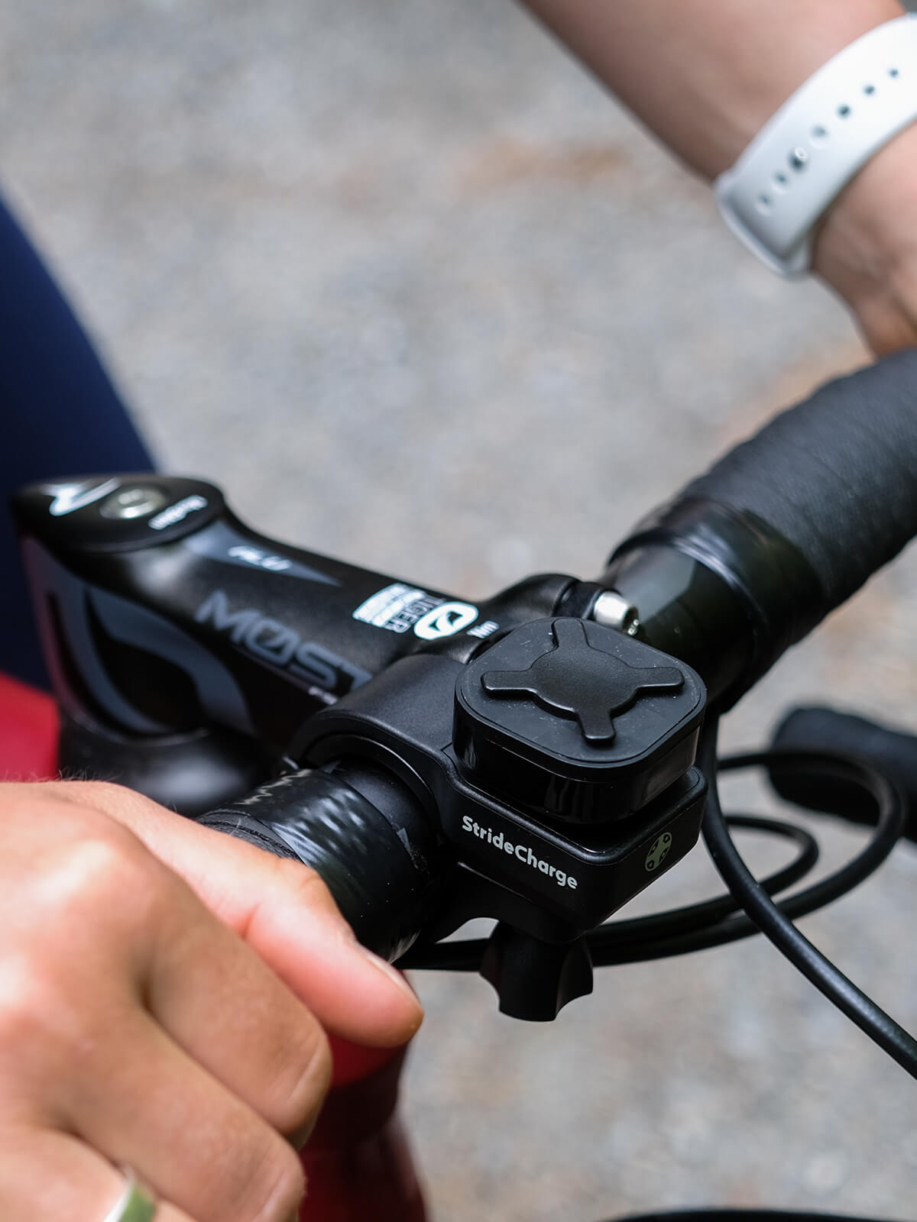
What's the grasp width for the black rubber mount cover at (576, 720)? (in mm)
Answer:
49 mm
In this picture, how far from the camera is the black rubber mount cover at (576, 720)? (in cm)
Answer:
39 cm
